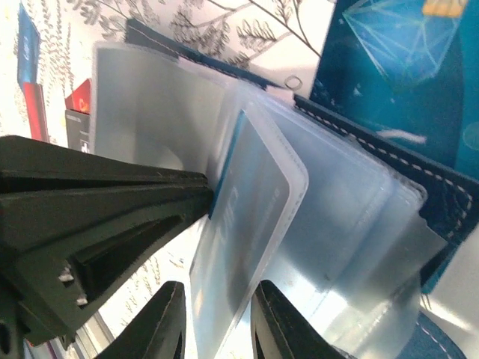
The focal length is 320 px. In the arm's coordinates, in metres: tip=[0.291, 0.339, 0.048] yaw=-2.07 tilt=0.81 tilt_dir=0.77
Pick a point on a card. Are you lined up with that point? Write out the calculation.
Card: pixel (249, 217)
Spot straight below the gripper: (233, 290)
Error right in the image ≈ 0.004 m
Error up in the image ≈ 0.024 m
Image right, in the arm's axes = (cos(yaw), sin(yaw)) = (cos(-2.07), sin(-2.07)) = (-0.479, -0.878)
Image up, in the arm's axes = (-sin(yaw), cos(yaw)) = (0.878, -0.479)
Move = error right × image right + error up × image up = 0.004 × (-0.479, -0.878) + 0.024 × (0.878, -0.479) = (0.019, -0.015) m
Target = tip + move = (0.291, 0.339) + (0.019, -0.015) = (0.310, 0.324) m
Length of the move = √(0.019² + (-0.015)²) = 0.024 m
Lined up (within 0.02 m)? 0.024 ≥ 0.02, so no
